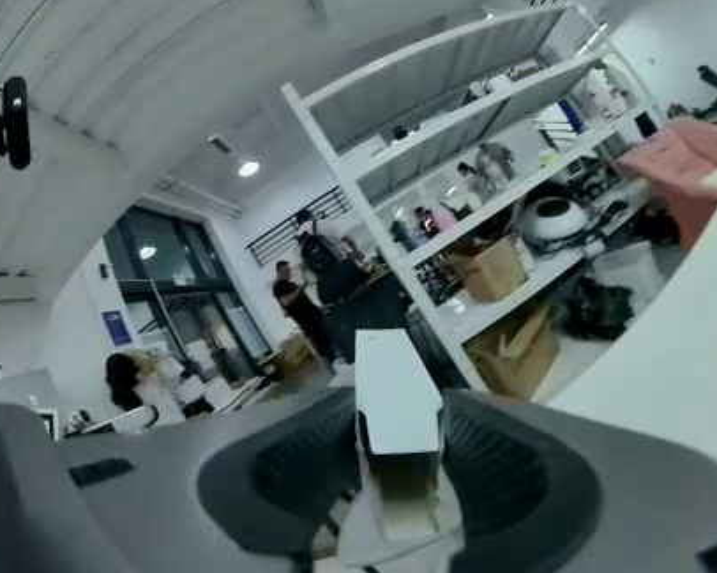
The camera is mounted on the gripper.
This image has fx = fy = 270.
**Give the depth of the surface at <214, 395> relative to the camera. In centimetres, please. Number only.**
325.5

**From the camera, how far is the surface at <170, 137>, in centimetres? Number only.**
152.0

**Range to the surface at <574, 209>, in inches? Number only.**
37.4

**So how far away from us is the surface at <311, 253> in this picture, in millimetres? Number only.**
2292

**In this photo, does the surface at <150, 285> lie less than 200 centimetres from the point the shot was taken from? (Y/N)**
N.

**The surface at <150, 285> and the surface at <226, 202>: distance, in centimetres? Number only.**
335.1

